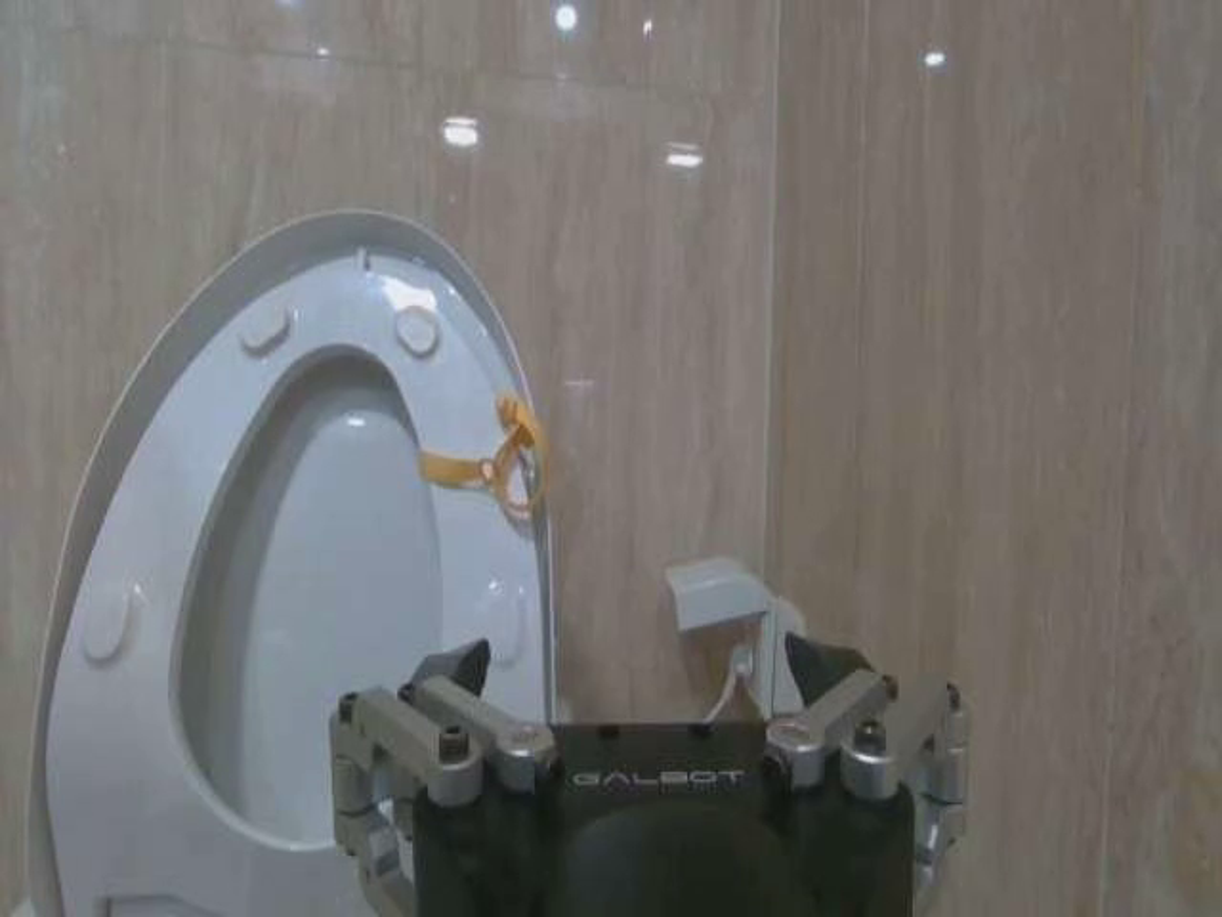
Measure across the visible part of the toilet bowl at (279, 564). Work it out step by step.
Actual span ~ 35.5 cm
Edges: (62, 564), (548, 564)
Apparent span = 548 - 62 = 486 px
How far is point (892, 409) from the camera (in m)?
0.550
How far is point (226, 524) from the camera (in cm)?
48.6
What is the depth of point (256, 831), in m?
0.471
